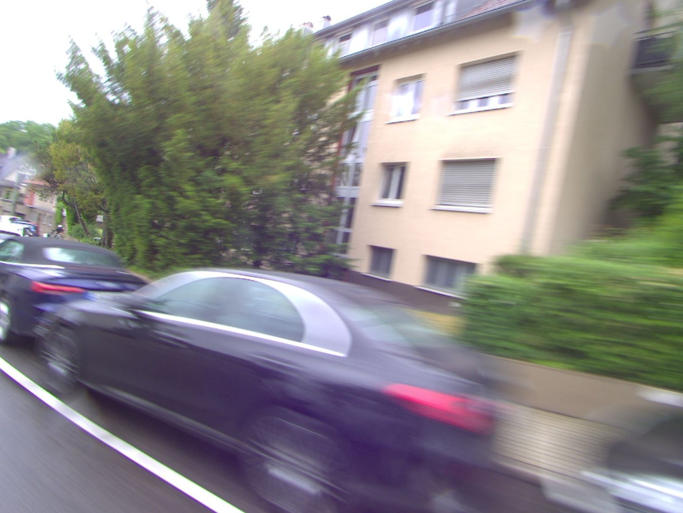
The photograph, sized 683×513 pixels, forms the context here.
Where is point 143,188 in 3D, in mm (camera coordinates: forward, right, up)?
(10457, -4952, 1627)

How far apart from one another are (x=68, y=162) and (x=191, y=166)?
927 cm

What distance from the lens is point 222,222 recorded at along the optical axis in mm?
9700

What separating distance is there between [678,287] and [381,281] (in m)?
9.68

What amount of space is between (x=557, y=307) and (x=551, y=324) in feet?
0.74

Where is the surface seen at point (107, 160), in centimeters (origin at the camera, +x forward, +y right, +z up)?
(1182, -661, 262)

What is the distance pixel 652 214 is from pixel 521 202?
3530mm

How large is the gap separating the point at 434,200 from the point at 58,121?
15.5m

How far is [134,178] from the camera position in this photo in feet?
36.0

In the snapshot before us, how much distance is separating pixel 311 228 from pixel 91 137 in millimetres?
5917

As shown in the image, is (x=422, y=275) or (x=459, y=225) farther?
(x=422, y=275)

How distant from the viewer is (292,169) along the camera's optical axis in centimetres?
1195

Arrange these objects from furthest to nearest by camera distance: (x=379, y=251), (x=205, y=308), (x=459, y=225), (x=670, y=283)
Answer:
(x=379, y=251) → (x=459, y=225) → (x=670, y=283) → (x=205, y=308)

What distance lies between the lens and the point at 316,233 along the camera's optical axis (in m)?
11.8

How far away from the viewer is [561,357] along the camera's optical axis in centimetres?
528

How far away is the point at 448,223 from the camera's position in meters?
12.3

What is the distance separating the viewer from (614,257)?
265 inches

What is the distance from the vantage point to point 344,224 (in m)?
16.0

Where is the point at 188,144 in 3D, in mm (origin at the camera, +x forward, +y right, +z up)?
(8970, -3271, 2293)

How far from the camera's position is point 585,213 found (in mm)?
11521

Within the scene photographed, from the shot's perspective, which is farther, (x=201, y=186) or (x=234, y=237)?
(x=234, y=237)

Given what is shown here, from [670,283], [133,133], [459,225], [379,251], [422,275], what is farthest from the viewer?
[379,251]

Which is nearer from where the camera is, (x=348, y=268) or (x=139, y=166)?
(x=139, y=166)
